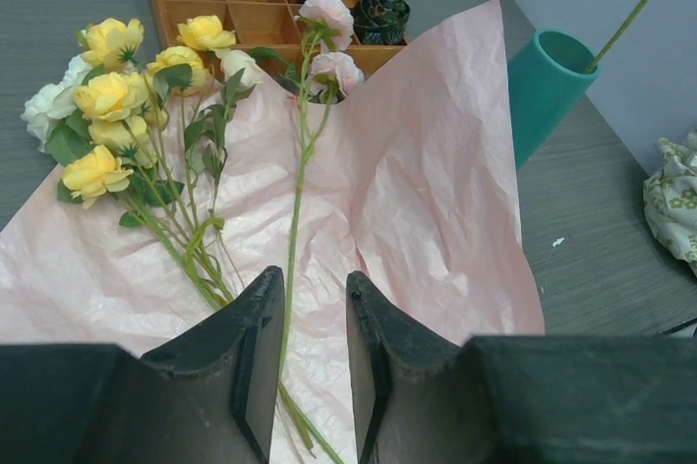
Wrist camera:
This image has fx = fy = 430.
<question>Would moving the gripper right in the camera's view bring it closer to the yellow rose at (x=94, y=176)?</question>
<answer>no</answer>
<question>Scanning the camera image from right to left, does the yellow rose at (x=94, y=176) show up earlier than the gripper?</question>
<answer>no</answer>
